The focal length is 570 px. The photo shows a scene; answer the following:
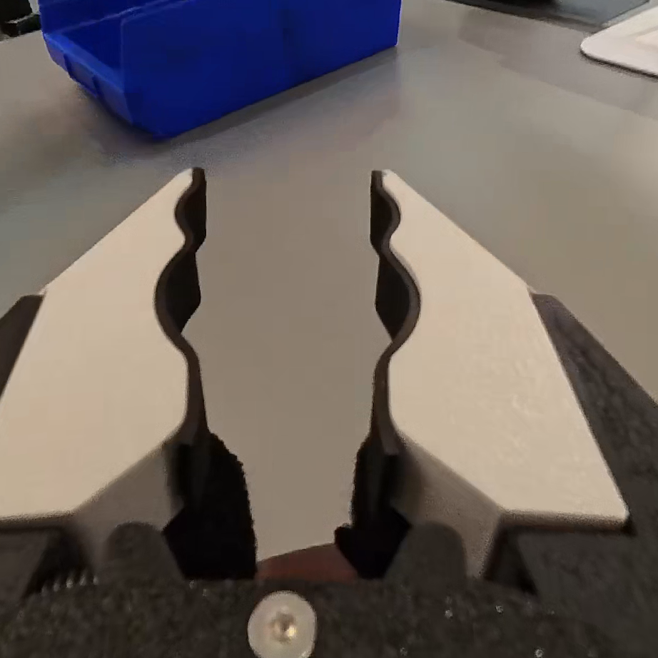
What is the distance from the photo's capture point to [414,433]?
75mm

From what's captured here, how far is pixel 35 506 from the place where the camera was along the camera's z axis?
6.5 cm

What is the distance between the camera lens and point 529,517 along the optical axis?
68 mm

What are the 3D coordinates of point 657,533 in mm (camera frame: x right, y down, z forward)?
(34, 20, 68)

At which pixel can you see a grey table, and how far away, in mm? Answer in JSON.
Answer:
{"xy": [572, 216], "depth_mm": 339}

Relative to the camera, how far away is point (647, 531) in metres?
0.068

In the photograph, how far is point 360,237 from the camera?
34.1cm

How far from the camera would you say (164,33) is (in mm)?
376

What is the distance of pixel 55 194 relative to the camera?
39.7 cm

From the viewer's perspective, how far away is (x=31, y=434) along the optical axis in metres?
0.072

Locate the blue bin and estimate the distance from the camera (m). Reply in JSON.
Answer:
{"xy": [239, 38], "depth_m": 0.417}

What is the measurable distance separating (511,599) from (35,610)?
42mm

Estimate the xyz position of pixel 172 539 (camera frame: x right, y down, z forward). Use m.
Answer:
(-0.057, 0.071, 0.215)
